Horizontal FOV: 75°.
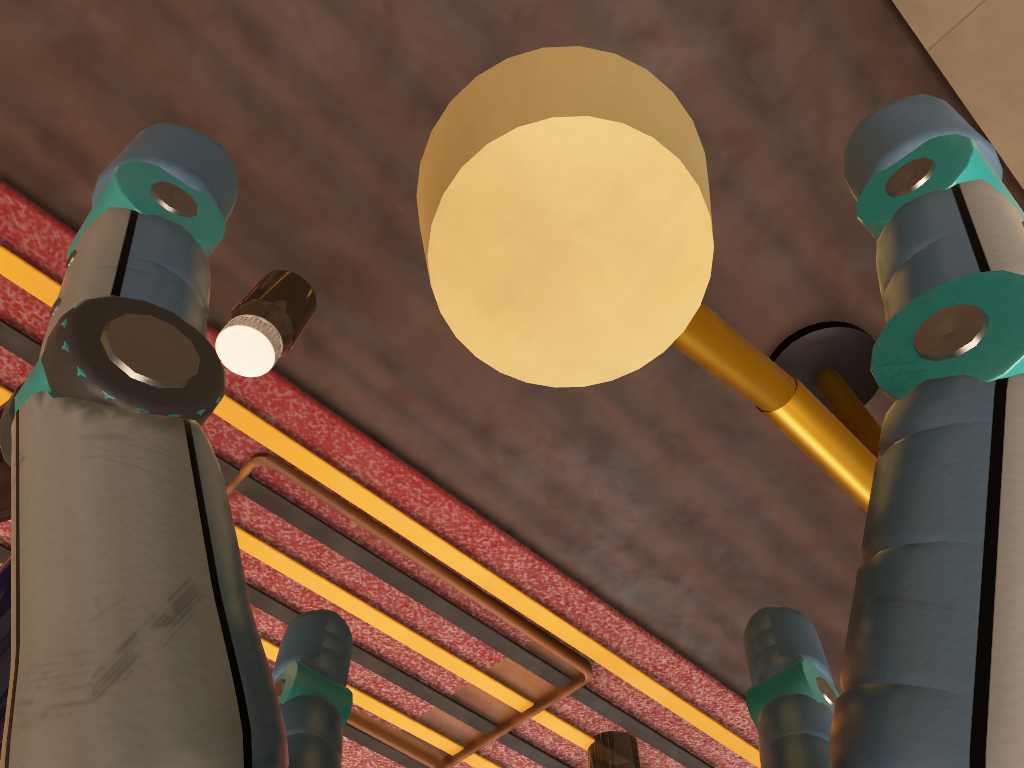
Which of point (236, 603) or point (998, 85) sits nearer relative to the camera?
point (236, 603)

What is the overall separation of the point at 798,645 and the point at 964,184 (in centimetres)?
9.9

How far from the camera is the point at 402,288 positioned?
509mm

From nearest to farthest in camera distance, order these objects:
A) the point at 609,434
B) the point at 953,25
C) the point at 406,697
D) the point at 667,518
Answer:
the point at 609,434 < the point at 667,518 < the point at 406,697 < the point at 953,25

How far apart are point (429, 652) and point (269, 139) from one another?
0.517m

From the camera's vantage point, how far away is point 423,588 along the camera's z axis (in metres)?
0.653

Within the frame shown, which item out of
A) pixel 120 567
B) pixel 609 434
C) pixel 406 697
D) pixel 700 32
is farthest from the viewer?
pixel 406 697

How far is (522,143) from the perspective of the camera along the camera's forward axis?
0.149 meters

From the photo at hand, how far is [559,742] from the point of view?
79.2 cm

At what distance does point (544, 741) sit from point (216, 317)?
608mm

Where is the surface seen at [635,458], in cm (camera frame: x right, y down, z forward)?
(10.8, 6.5, 58.6)

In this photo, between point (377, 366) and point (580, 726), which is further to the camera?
point (580, 726)

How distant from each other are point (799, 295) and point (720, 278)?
63mm

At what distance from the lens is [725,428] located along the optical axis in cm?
56.8

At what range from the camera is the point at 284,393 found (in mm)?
548

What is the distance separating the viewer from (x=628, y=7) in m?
0.410

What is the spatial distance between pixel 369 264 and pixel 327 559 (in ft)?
1.001

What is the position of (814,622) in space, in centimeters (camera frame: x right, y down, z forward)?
(31.1, 24.6, 68.9)

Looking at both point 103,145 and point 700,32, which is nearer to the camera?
point 700,32

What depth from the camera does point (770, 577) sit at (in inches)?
25.89

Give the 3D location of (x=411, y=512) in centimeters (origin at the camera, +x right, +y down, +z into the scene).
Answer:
(-9.2, 11.7, 61.2)

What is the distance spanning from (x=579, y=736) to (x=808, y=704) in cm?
73.9

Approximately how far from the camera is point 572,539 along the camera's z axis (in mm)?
638
